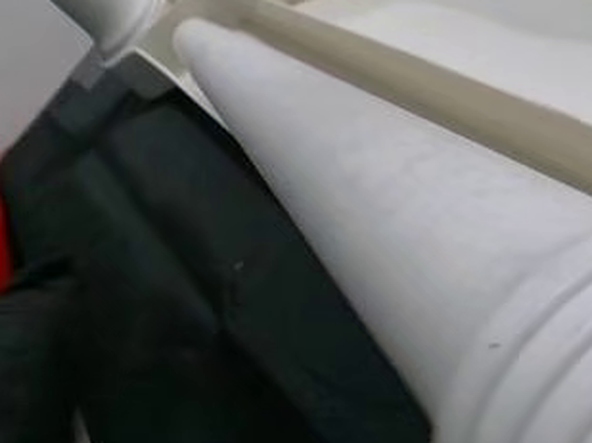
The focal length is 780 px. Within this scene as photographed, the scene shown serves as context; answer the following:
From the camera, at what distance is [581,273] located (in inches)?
3.07

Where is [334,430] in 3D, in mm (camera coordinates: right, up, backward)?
(9, -50, -189)

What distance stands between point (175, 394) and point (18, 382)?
0.18m

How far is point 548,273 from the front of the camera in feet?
0.27

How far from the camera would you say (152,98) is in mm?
449

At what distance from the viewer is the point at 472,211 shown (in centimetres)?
10.0

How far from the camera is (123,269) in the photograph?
333 mm

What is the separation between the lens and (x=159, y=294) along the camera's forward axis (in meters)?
0.30

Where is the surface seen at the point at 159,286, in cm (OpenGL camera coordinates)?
(-5.4, -2.6, -30.1)

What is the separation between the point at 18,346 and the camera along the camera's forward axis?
7.5 cm

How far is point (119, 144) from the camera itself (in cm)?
44.4

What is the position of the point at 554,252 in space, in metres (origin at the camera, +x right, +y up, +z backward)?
(0.027, -0.003, -0.084)

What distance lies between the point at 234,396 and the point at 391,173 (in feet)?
0.41

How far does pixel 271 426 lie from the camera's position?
20.4 centimetres
